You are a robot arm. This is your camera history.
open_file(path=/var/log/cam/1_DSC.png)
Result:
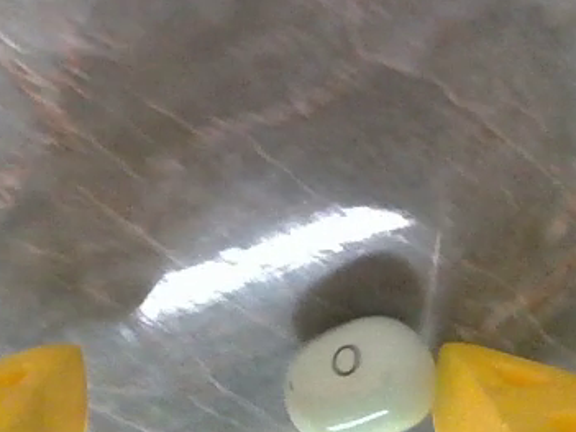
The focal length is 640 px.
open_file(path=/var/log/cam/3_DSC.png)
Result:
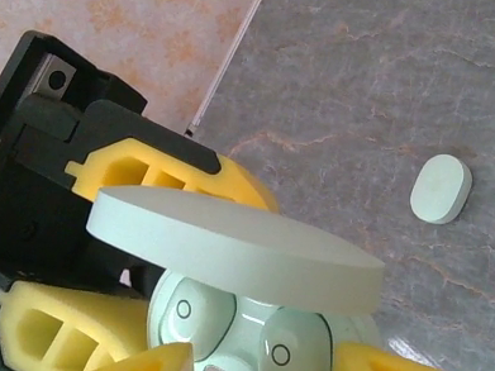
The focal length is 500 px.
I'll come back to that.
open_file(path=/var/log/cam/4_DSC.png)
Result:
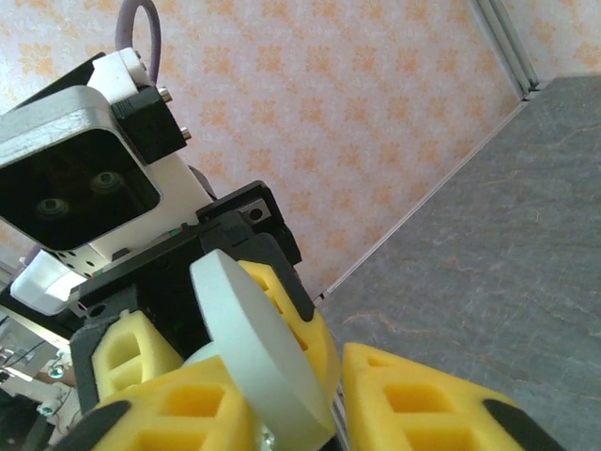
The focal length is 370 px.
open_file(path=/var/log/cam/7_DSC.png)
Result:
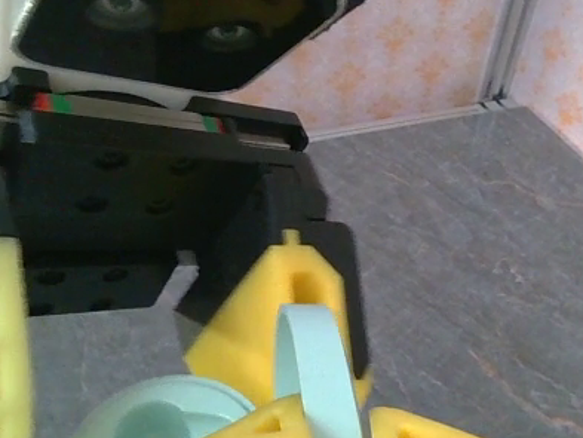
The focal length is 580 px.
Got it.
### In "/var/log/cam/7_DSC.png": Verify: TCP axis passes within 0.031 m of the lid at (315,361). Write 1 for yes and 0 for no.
1

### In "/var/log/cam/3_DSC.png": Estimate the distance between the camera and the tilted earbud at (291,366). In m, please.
0.094 m

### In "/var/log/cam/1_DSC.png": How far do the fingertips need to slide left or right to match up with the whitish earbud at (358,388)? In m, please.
0.013 m to the right

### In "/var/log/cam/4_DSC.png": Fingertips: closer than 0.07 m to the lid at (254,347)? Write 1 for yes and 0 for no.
1

